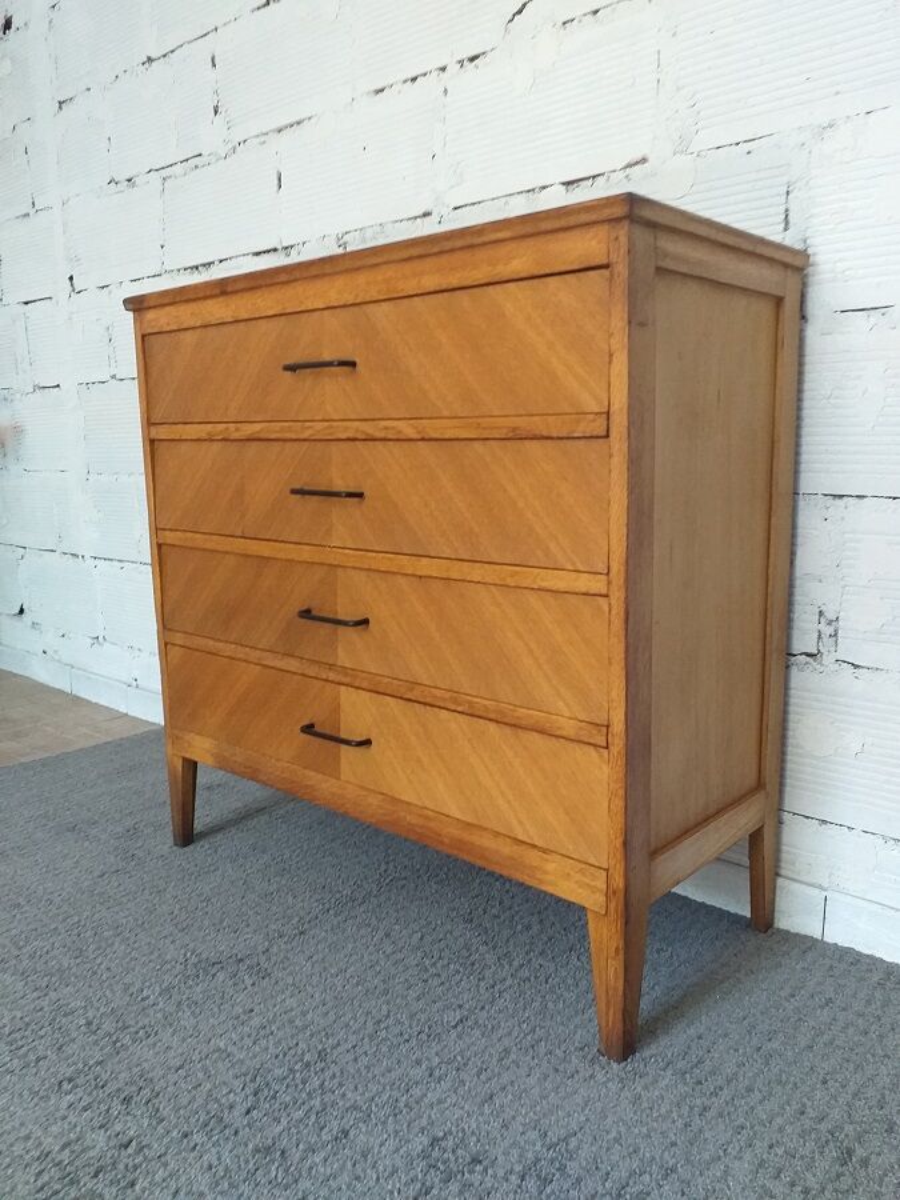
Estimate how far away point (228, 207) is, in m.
1.83
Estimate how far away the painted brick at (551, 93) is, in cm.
138.4
